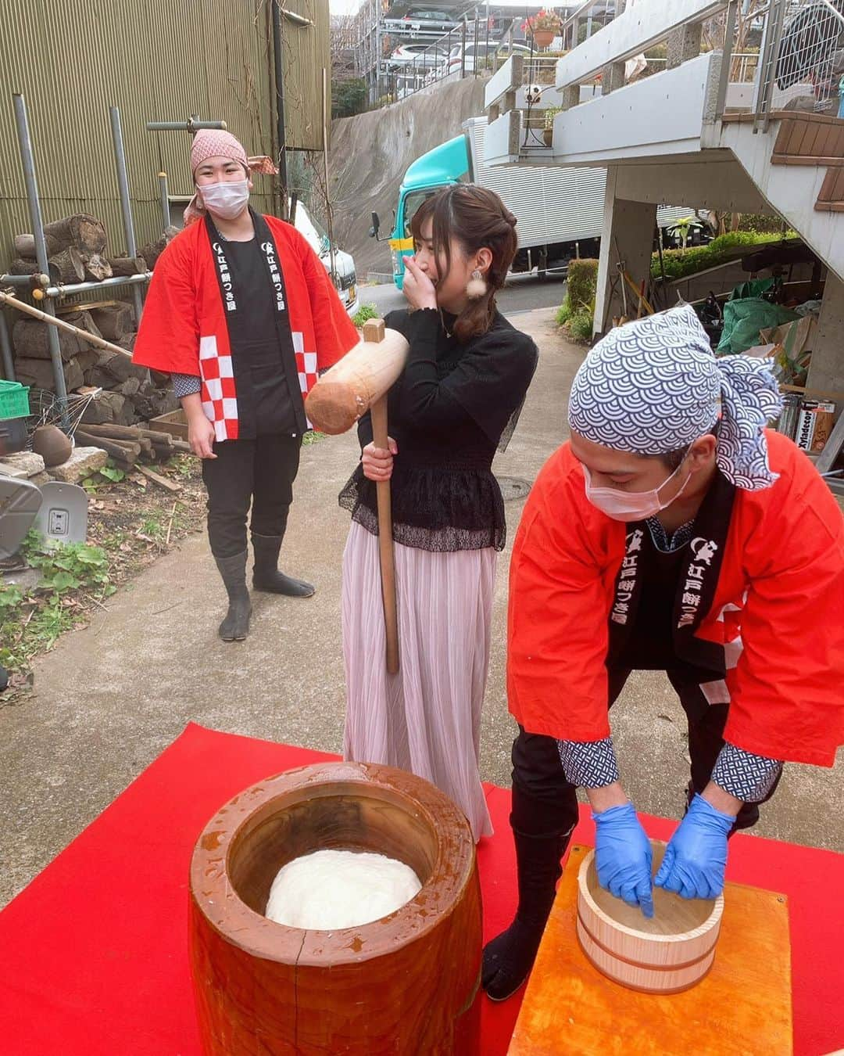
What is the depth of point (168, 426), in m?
5.797
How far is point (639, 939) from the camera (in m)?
1.215
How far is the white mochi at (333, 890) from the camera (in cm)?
132.2
